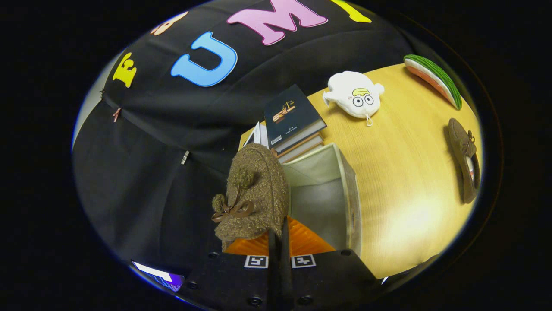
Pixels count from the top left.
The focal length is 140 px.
**Quick one: depth of the white plush toy at pixel <353, 96> (centimeters)? A rough figure will do. Use a full sentence.**
From where the picture was taken, the white plush toy at pixel <353, 96> is about 31 centimetres away.

**Distance of point <181, 119> from the lens (centimeters)? A rough figure will do. Use a full sentence.**
Measured from the camera, point <181, 119> is 68 centimetres away.

**What's the distance from my viewpoint to point <231, 90> (centimeters)? A rough figure will do. Use a full sentence.**
From the viewpoint of this photo, point <231, 90> is 60 centimetres away.

**camera to point <388, 159> distance pls
I need it in centimeters. A rough figure will do. Use a full sentence.**
The range from the camera to point <388, 159> is 28 centimetres.

**How far does the camera sit from point <290, 119> (centimeters)? A rough figure will do. Use a full sentence.**
From the lens, point <290, 119> is about 39 centimetres away.

**So how far away from us is point <375, 225> in this picture (centimeters)? A rough figure will do. Use a full sentence.**
From the viewpoint of this photo, point <375, 225> is 23 centimetres away.

